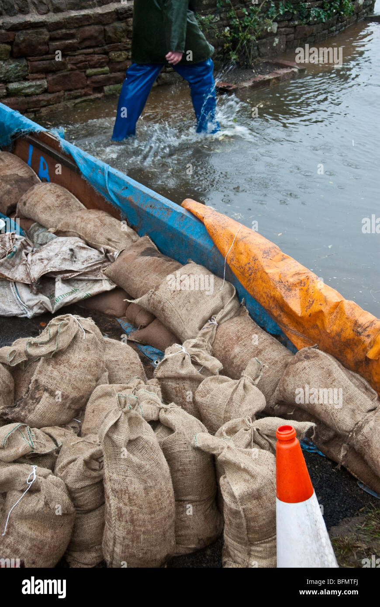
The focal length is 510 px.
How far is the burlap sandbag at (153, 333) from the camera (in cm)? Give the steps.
Edges: (128, 337), (178, 342)
True span ≈ 31.7 cm
Span in pixels = √((178 - 128)² + (342 - 337)²) = 50 px
Depth = focal length × true span / span in pixels = 510 × 31.7 / 50 = 323.3 cm
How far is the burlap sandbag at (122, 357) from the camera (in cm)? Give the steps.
Edges: (116, 340), (116, 384)
True span ≈ 23.9 cm
Span in pixels = 384 - 340 = 44 px
Depth = focal length × true span / span in pixels = 510 × 23.9 / 44 = 277.0 cm
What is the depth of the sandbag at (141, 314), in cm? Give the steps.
Edges: (127, 306), (151, 322)
True span ≈ 18.9 cm
Span in pixels = √((151 - 127)² + (322 - 306)²) = 29 px
Depth = focal length × true span / span in pixels = 510 × 18.9 / 29 = 332.4 cm
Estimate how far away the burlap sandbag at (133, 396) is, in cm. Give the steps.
Edges: (84, 412), (162, 397)
True span ≈ 35.7 cm
Span in pixels = √((162 - 84)² + (412 - 397)²) = 79 px
Depth = focal length × true span / span in pixels = 510 × 35.7 / 79 = 230.5 cm
